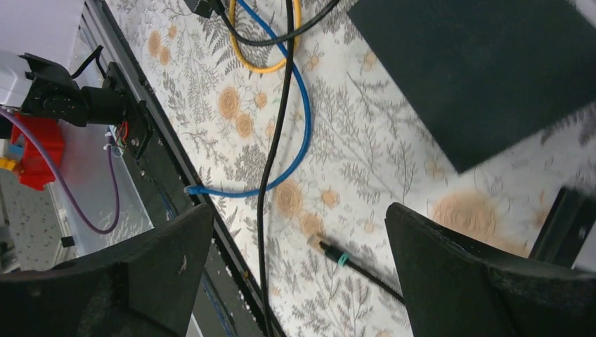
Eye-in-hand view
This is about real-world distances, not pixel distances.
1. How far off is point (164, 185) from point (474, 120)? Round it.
Close to 0.44 meters.
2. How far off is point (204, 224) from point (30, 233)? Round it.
Close to 2.40 meters.
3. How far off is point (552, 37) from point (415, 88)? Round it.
Close to 0.08 meters.
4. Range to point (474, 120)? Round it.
I'd estimate 0.20 meters.
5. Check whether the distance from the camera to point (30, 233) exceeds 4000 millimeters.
No
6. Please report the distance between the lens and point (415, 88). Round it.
Point (415, 88) sits about 0.22 meters away.
